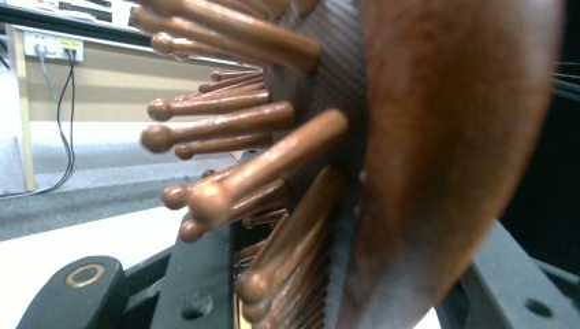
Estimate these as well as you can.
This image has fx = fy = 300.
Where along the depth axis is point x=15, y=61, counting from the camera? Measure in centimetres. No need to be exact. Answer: 106 centimetres.
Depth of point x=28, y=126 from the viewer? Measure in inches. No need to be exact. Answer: 47 inches.
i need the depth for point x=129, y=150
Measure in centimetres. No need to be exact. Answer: 164 centimetres.
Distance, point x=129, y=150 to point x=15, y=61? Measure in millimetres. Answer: 652 millimetres.
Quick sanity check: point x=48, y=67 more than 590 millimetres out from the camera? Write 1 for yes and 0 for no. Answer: 1
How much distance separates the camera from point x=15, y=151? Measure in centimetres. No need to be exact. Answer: 149 centimetres.
